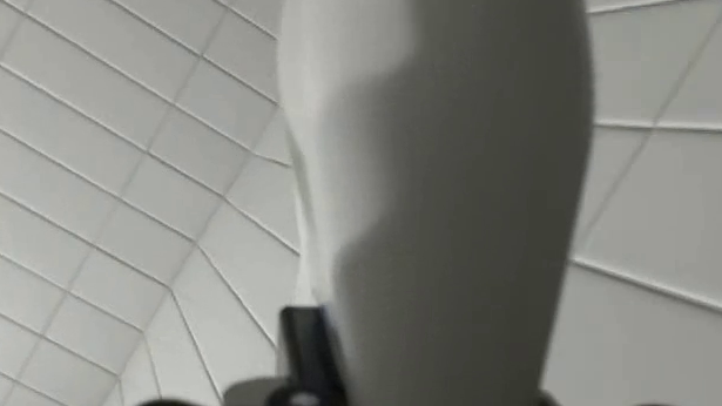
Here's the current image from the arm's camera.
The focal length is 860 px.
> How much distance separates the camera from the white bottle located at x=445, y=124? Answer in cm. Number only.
11.9
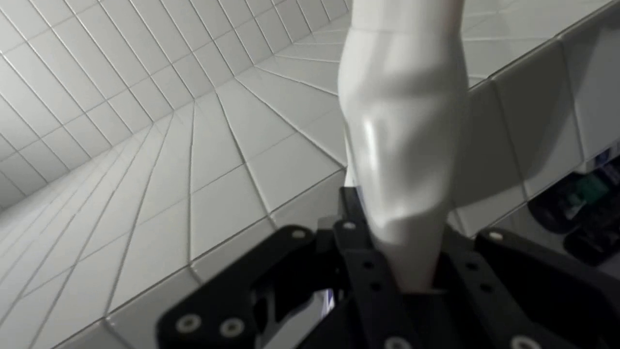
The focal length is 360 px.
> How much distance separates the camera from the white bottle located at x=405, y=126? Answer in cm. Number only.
11.7
